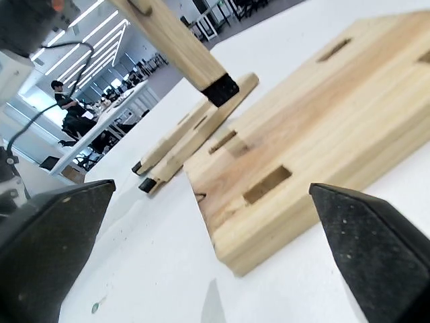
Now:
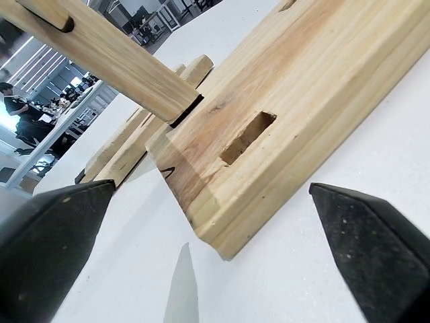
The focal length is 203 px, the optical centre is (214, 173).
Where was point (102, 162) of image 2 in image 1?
[158, 156]
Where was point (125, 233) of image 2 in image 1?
[183, 213]
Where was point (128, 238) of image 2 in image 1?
[186, 216]
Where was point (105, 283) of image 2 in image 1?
[169, 248]
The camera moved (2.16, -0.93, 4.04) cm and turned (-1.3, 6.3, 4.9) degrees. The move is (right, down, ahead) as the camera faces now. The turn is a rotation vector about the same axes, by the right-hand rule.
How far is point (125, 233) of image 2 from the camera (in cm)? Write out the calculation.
Same point in image 1: (183, 213)
Lens distortion: small
With the camera's turn undone = (183, 213) rotated by (1.3, -6.3, -4.9) degrees = (163, 213)
Disparity in x = 163 − 125 = 38 px
Pixels from centre = 163 − 214 = -51 px
Depth = (focal length × move right − pixels from centre × move ahead) / disparity = (203 × 2.16 − (-51) × 4.04) / 38 = (438.48 − (-206.04)) / 38 = 644.52 / 38 = 17.0 cm
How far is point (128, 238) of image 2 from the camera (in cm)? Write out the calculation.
Same point in image 1: (186, 216)
Lens distortion: small
With the camera's turn undone = (186, 216) rotated by (1.3, -6.3, -4.9) degrees = (167, 215)
Disparity in x = 167 − 128 = 39 px
Pixels from centre = 167 − 214 = -47 px
Depth = (focal length × move right − pixels from centre × move ahead) / disparity = (203 × 2.16 − (-47) × 4.04) / 39 = (438.48 − (-189.88)) / 39 = 628.36 / 39 = 16.1 cm
